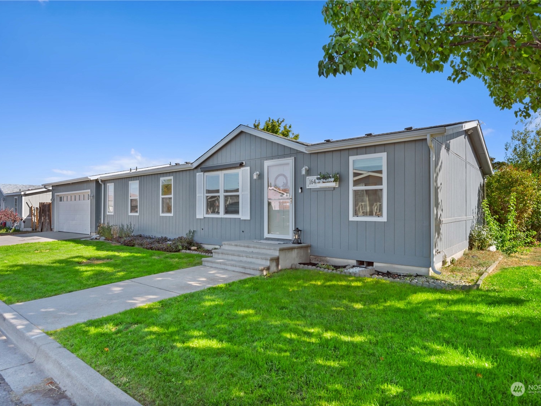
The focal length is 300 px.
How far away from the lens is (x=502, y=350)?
8.89ft

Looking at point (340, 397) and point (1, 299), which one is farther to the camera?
point (1, 299)

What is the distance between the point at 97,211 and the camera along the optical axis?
14.5 m

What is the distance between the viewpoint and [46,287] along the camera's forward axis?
5.34 m

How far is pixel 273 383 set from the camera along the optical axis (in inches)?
89.3

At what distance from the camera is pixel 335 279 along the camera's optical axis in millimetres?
5528

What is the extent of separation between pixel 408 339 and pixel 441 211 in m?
4.10

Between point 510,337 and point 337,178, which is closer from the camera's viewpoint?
point 510,337

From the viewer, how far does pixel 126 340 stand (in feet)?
10.2

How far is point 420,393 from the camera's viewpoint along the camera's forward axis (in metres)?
2.10

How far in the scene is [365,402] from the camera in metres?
2.01

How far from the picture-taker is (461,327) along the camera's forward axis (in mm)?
3244

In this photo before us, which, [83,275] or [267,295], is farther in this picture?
[83,275]

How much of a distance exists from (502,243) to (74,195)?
61.0 feet

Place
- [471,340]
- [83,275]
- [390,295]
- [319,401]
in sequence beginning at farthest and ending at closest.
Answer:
1. [83,275]
2. [390,295]
3. [471,340]
4. [319,401]

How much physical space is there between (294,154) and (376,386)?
6.01 m

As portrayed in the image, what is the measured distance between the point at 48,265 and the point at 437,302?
838cm

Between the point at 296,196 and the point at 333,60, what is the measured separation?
14.7ft

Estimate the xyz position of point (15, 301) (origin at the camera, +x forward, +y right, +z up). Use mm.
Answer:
(4553, -3833, -1483)

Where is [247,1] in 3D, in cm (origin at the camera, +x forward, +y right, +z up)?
(834, -65, 564)

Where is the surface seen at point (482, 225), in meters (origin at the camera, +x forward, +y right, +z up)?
(10.92, 7.91, -0.86)

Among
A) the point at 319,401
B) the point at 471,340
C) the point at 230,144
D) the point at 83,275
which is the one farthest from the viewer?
the point at 230,144

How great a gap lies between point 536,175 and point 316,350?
13.5 meters
